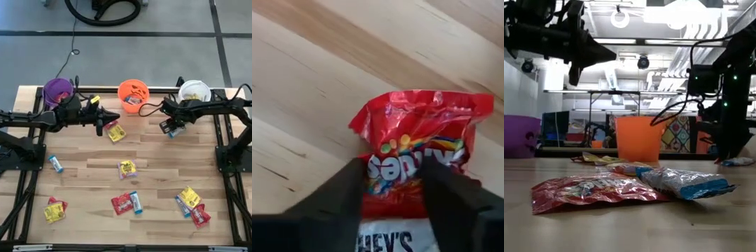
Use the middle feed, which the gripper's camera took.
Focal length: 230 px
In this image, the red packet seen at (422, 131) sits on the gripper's right.
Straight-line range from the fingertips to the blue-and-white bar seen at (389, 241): 0.033 meters.
